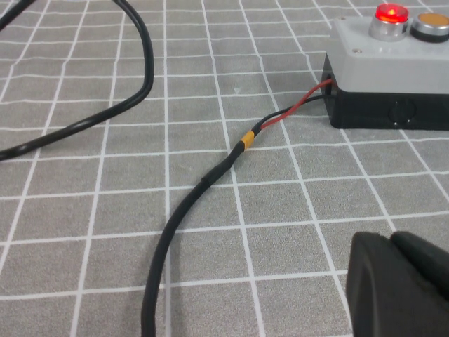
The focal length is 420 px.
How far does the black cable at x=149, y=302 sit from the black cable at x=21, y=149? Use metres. 0.173 m.
